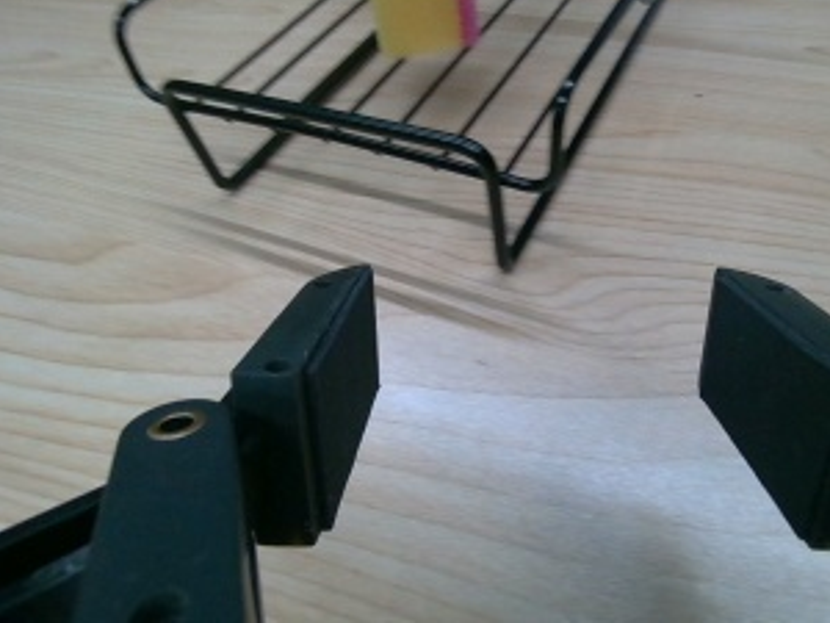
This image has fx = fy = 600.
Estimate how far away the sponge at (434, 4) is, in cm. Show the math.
Actual size ≈ 2.9 cm
Edges: (375, 9), (474, 1)
Size in pixels = √((474 - 375)² + (9 - 1)²) = 99 px
Distance from the camera = focal length · actual size / size in pixels = 600 · 2.9 / 99 = 17.6 cm
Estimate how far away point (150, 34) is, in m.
0.296
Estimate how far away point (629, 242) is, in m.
0.177
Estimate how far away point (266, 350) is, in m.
0.076
